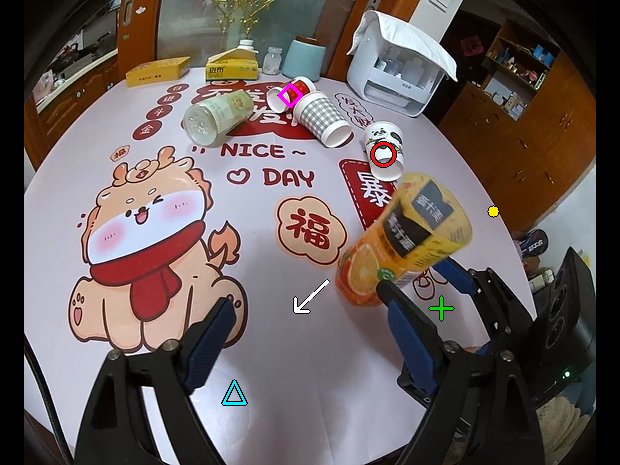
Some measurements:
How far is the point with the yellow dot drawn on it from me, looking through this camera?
0.458 meters.
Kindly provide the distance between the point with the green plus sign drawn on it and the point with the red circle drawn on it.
0.232 meters.
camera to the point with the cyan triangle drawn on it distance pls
0.143 meters.
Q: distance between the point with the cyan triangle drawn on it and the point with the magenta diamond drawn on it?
0.431 meters.
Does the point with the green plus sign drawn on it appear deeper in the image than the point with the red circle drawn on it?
No.
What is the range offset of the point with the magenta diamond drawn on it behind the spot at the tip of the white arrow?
0.135 meters.
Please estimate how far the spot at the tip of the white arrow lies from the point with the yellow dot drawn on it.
0.621 meters.
